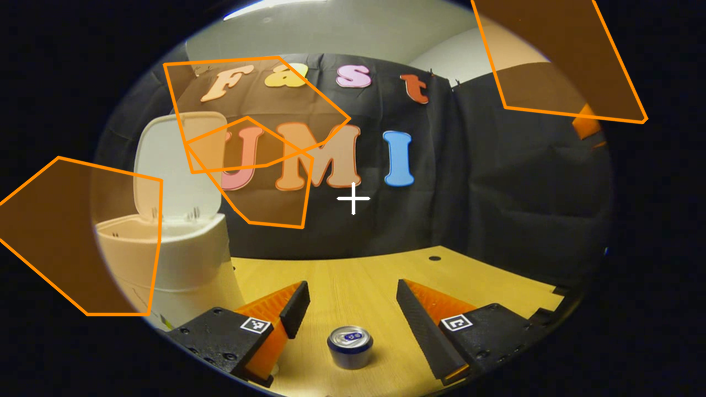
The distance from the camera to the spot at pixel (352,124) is 66.9 cm.
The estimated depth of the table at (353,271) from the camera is 56.2 cm.
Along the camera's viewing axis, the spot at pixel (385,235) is 77.3 cm out.
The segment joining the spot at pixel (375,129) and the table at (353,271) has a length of 65.0 cm.
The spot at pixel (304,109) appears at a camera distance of 63.0 cm.
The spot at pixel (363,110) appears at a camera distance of 68.0 cm.
